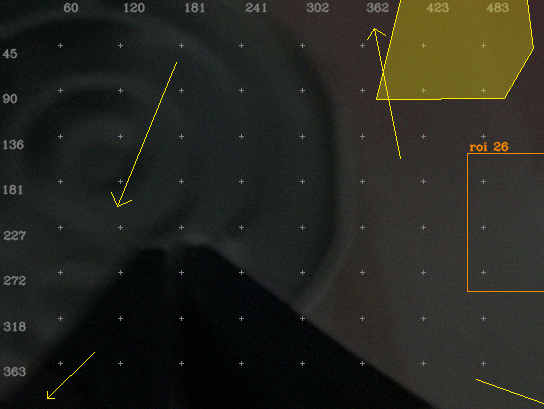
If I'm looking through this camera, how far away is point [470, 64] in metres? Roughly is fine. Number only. 0.24
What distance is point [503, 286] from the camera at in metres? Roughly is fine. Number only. 0.21
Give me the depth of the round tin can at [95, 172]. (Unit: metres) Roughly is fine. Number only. 0.14
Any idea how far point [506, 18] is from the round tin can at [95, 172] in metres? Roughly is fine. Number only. 0.14
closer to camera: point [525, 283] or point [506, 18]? point [525, 283]
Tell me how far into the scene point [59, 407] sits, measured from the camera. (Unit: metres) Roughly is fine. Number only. 0.07
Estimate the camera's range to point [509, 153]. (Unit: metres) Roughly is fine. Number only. 0.23
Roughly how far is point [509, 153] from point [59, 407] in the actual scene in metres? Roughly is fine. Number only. 0.18
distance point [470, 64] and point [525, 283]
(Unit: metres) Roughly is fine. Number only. 0.06
